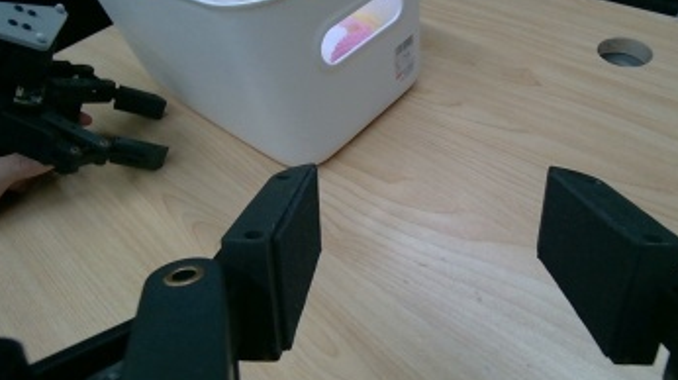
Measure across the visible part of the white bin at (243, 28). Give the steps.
Real span ≈ 25.3 cm
Edges: (138, 55), (418, 55)
Apparent span = 418 - 138 = 280 px
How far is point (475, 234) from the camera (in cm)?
29.4
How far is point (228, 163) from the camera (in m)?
0.36
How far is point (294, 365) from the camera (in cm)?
24.7
